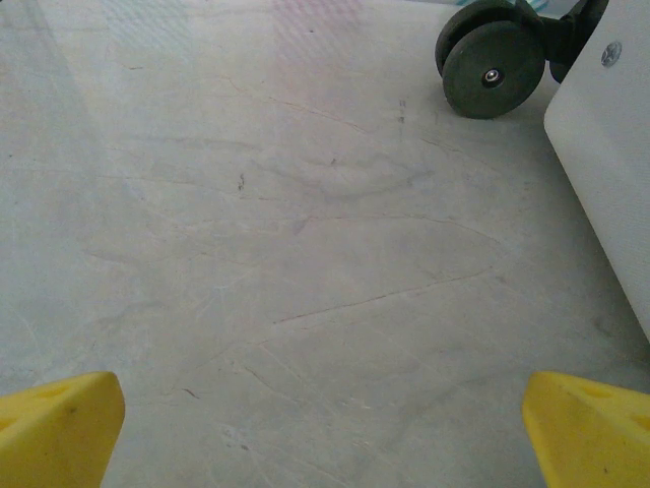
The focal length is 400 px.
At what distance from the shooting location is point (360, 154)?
0.753 ft

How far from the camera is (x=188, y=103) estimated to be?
0.248m

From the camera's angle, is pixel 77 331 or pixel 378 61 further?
pixel 378 61

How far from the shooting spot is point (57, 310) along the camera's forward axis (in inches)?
6.23

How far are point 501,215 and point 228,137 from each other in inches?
6.17

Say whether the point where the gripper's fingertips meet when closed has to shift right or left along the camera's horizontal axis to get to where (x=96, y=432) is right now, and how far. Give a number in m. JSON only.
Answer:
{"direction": "left", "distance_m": 0.048}

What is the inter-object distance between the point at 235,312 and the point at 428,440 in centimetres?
8.7

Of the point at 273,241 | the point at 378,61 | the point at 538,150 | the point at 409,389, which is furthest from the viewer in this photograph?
the point at 378,61

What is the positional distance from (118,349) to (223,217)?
0.245ft

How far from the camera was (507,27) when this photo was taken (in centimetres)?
21.7

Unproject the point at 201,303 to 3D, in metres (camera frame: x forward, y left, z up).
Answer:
(0.165, 0.049, -0.024)

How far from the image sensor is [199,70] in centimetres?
27.2

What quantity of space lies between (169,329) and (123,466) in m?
0.048

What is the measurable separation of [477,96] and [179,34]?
0.223m

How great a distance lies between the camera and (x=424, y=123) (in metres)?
0.252

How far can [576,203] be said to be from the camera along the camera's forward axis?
0.712ft

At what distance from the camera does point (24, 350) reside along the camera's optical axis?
0.148 m

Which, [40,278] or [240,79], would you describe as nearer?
[40,278]

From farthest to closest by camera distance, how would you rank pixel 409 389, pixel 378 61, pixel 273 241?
pixel 378 61, pixel 273 241, pixel 409 389

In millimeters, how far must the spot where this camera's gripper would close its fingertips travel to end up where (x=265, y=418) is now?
56

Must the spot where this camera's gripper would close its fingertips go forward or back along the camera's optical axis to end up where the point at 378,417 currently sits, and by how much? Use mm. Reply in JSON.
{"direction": "forward", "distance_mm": 49}

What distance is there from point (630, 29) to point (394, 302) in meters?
0.146

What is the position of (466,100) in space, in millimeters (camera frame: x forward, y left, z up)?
(246, -92, 90)

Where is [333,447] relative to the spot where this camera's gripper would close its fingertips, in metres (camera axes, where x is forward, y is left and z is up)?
(0.042, -0.004, -0.034)

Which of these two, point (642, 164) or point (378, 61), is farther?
point (378, 61)

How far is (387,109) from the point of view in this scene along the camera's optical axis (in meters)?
0.259

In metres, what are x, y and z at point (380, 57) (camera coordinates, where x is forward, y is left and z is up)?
(0.300, -0.046, 0.142)
